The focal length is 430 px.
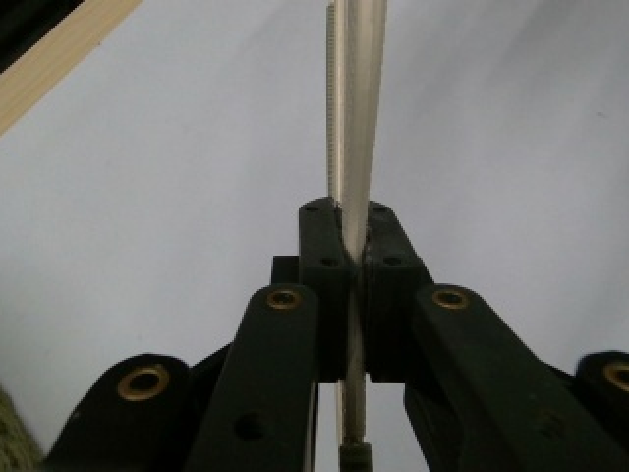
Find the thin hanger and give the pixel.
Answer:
(354, 97)

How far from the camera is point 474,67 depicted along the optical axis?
11.29 inches

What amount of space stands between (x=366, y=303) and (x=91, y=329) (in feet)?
0.747

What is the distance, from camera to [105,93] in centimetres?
34.3

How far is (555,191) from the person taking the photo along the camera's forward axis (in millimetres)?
242

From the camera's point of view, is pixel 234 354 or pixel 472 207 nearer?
pixel 234 354

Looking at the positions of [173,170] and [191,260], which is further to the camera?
[173,170]

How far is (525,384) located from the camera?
0.058 metres

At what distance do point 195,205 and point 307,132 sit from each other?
0.293 feet

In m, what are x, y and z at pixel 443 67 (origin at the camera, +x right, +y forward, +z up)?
(0.088, 0.291, 0.115)

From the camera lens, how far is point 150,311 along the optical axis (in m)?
0.254

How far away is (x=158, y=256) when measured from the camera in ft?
0.882

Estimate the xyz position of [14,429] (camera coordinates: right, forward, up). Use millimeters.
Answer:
(-168, 236, -109)

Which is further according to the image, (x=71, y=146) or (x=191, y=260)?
(x=71, y=146)

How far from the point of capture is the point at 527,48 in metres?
0.285

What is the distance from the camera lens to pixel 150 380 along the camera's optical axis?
0.063m

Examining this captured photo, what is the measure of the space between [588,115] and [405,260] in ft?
0.780

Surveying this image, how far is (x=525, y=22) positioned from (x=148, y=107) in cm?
28.1
